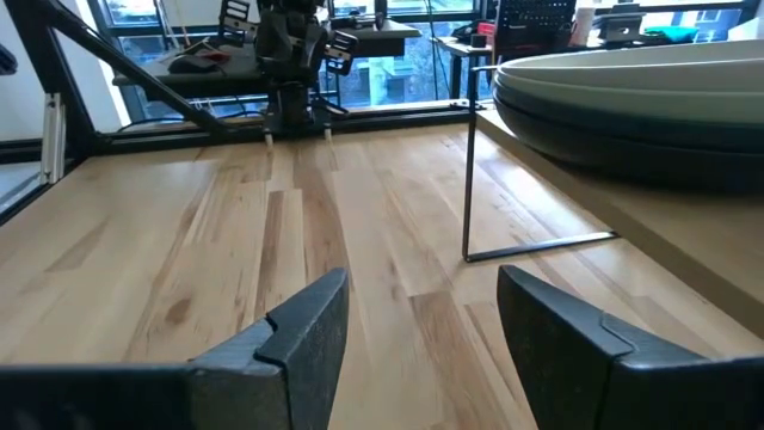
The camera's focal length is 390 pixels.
<question>Give the distance from the end effector fingertips to the black plate at <633, 160>. Use centimeters. Number only.</question>
<answer>12.9</answer>
